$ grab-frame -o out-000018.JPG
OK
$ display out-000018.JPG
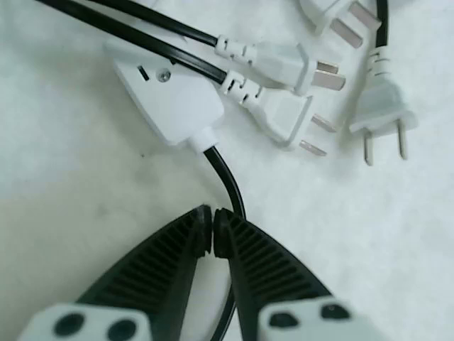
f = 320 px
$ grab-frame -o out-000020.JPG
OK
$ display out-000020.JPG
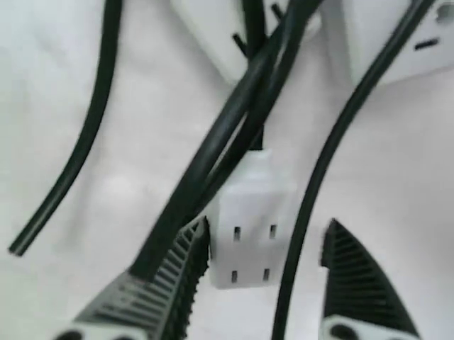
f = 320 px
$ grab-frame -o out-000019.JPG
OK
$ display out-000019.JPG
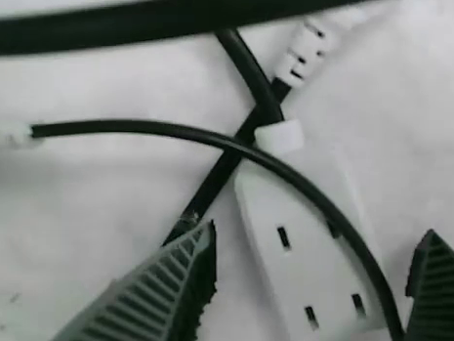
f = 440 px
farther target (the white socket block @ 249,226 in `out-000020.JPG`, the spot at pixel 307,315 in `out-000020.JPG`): the spot at pixel 307,315 in `out-000020.JPG`
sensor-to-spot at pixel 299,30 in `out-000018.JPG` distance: 140 mm
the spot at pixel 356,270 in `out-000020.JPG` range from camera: 100 mm
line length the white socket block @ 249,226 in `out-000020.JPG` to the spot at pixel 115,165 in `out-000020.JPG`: 56 mm
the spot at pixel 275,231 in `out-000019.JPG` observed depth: 103 mm
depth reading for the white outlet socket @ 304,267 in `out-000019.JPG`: 104 mm
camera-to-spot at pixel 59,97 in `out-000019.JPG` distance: 118 mm
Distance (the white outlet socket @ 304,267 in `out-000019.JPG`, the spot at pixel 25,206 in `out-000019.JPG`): 80 mm
